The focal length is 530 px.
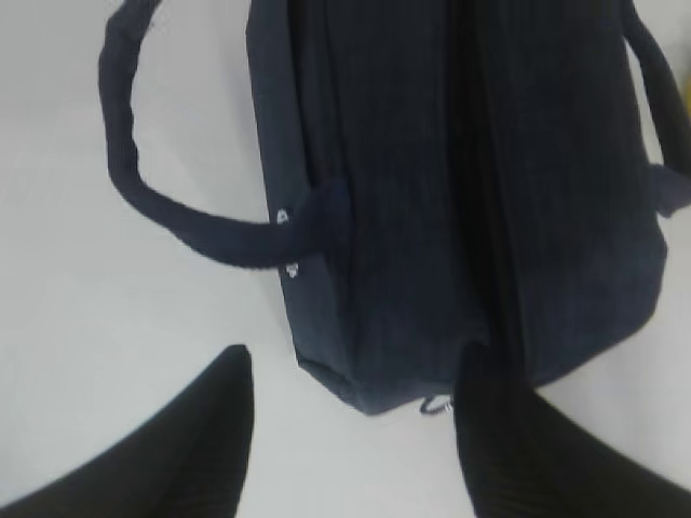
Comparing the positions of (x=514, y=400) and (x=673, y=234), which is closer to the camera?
(x=514, y=400)

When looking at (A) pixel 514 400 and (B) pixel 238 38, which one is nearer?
(A) pixel 514 400

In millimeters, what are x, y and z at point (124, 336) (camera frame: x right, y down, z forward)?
(-132, 56, 319)

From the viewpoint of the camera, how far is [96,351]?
316 millimetres

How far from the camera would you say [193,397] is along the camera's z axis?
94mm

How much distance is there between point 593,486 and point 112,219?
1.030 feet

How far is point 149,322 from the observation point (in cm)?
32.1

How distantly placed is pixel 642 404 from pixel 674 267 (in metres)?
0.09

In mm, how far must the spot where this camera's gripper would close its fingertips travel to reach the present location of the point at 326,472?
228

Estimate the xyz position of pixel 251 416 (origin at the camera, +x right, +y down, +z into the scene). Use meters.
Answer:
(-0.020, 0.038, 0.116)

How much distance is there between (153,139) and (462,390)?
28.2cm

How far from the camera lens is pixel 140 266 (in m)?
0.32

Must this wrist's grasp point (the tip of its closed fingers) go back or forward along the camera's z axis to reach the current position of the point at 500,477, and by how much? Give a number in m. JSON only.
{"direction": "back", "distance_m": 0.029}

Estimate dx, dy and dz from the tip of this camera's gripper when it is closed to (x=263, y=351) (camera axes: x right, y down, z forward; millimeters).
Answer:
(-53, 32, 207)

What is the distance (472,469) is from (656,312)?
310mm

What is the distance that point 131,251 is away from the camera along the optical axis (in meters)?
0.33

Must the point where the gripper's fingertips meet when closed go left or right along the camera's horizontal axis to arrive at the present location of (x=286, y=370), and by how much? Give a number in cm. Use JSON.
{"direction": "left", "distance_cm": 3.9}

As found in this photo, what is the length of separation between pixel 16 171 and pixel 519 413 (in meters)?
0.33

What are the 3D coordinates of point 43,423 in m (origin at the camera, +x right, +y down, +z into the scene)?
(-0.173, 0.105, 0.308)

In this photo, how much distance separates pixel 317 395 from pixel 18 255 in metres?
0.20

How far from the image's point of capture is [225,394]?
9.5cm

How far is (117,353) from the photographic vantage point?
12.48 inches

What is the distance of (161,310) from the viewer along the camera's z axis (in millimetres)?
322

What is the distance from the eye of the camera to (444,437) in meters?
0.33
